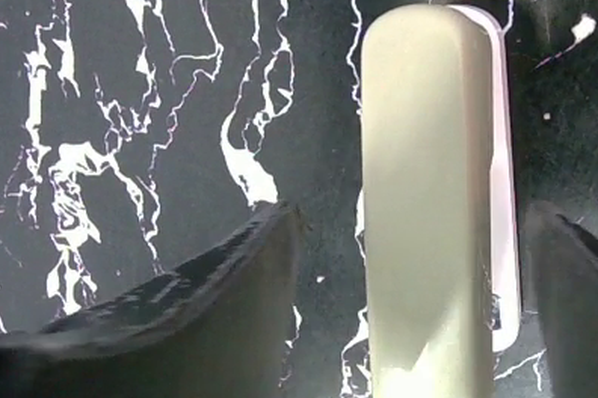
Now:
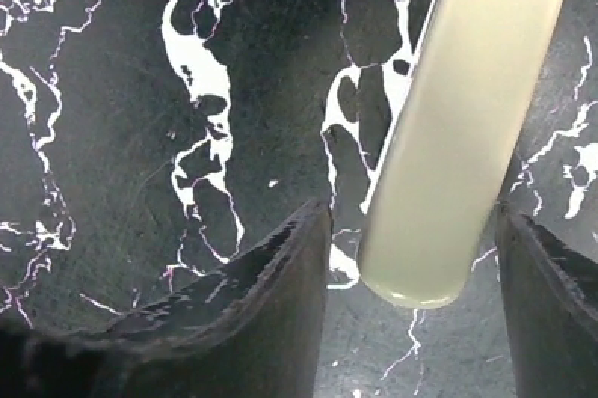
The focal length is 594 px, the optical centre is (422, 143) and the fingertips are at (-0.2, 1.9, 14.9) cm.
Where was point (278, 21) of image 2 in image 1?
[309, 137]
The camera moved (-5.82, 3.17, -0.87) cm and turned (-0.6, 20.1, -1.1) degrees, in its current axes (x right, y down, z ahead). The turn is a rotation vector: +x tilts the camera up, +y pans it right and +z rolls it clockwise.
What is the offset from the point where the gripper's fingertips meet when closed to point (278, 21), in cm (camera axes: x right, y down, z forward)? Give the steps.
Match in image 1: (309, 137)
Lens distortion: small
With the camera's turn undone = (309, 137) rotated by (0.6, -20.1, 1.1) degrees = (67, 125)
Parallax in x = 67 − 278 = -211 px
Pixels from centre = 67 − 422 = -355 px
Depth = (focal length × move right − pixels from centre × move ahead) / parallax = (594 × (-5.82) − (-355) × (-0.87)) / (-211) = (-3457.08 − 308.85) / (-211) = -3765.93 / (-211) = 17.8 cm
Right of the camera = (x − centre x) × depth / focal length = (278 − 422) × 17.8 / 594 = -4.3 cm
Down from the camera = (y − centre y) × depth / focal length = (21 − 143) × 17.8 / 594 = -3.7 cm
Offset = (right, down, depth) − fingertips = (-4.3, -3.7, 17.8) − (-0.2, 1.9, 14.9) = (-4.1, -5.6, 2.9) cm
Between the fingers? no
